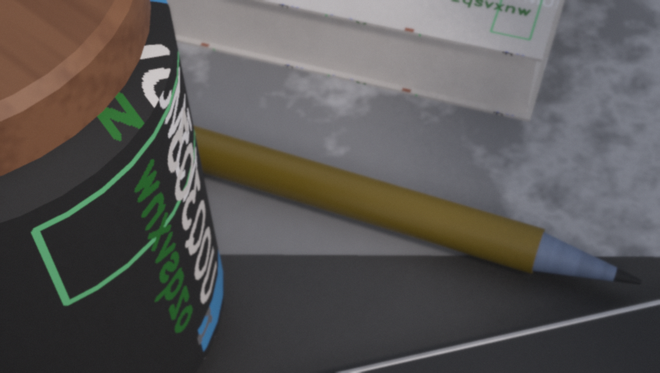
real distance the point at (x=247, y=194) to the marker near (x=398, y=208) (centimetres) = 4.4
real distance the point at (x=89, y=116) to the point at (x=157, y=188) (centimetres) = 2.7
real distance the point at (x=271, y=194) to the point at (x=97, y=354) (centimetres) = 8.8
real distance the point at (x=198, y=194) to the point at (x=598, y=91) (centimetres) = 14.0
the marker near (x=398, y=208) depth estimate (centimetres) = 26.4
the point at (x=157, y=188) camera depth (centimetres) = 19.0
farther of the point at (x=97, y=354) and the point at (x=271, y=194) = point at (x=271, y=194)
